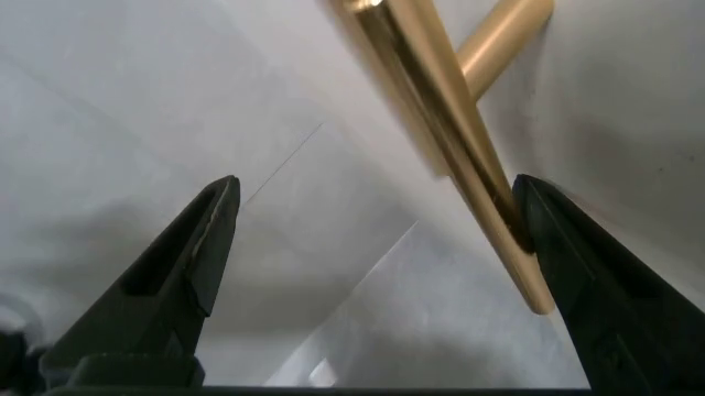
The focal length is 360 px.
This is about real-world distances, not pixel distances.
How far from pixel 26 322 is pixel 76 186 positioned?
256 millimetres

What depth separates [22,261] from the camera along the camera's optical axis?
0.495 meters

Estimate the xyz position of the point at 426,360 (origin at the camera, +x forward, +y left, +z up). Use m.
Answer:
(0.703, -0.148, -0.322)

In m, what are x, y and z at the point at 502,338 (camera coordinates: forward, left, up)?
(0.649, -0.275, -0.258)

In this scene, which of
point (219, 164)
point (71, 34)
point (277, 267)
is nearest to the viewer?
point (71, 34)

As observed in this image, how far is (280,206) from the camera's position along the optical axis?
648 millimetres

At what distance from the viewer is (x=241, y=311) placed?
743 mm

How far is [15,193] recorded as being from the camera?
44.6cm

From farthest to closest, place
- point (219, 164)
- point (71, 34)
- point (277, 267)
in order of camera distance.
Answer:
point (277, 267) > point (219, 164) > point (71, 34)

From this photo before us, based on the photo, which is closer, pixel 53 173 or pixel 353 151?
pixel 53 173

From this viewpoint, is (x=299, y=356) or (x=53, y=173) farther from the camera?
(x=299, y=356)

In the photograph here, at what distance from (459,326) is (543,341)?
0.147 m

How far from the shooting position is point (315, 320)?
86.7 centimetres

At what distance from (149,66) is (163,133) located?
0.296 ft

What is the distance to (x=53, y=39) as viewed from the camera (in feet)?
1.257

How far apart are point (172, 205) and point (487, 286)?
58.9cm

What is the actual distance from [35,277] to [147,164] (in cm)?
23.8

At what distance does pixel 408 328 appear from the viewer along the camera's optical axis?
0.754 meters

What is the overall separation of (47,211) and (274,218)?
0.322 m

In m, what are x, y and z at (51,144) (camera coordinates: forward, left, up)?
(0.435, 0.368, 0.064)

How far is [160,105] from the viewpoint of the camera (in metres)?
0.470

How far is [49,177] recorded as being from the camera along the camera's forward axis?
45.2 cm

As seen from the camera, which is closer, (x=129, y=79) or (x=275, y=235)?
(x=129, y=79)
